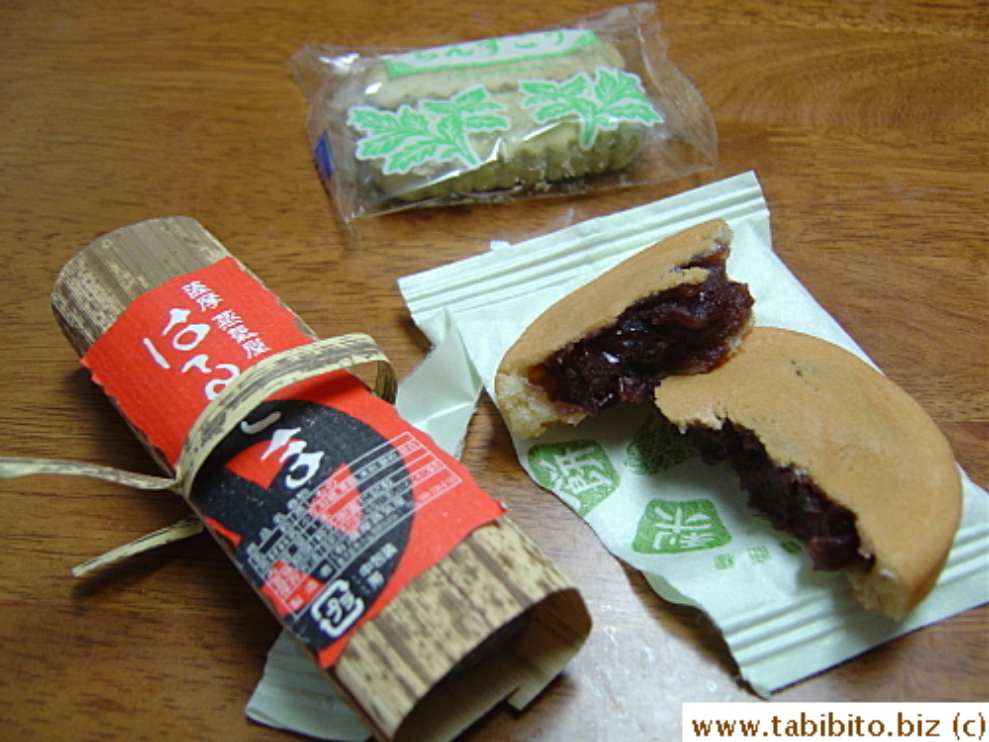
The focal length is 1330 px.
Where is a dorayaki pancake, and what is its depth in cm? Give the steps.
Pixel: (829, 458)
Edges: (722, 367), (944, 560)
Apparent span = √((944 - 722)² + (560 - 367)²) = 294 px
Actual span ≈ 5.4 cm
Depth = focal length · actual span / apparent span = 1330 · 5.4 / 294 = 24.4 cm
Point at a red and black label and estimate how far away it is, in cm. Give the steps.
Pixel: (289, 458)
Edges: (139, 299), (408, 580)
Apparent span = √((408 - 139)² + (580 - 299)²) = 389 px
Actual span ≈ 6.9 cm
Depth = focal length · actual span / apparent span = 1330 · 6.9 / 389 = 23.6 cm
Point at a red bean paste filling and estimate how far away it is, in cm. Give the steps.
Pixel: (651, 341)
Edges: (550, 398), (746, 289)
Apparent span = √((746 - 550)² + (398 - 289)²) = 224 px
Actual span ≈ 4.4 cm
Depth = focal length · actual span / apparent span = 1330 · 4.4 / 224 = 26.1 cm
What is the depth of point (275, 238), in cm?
31.4
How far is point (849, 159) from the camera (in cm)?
32.3
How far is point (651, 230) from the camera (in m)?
0.299
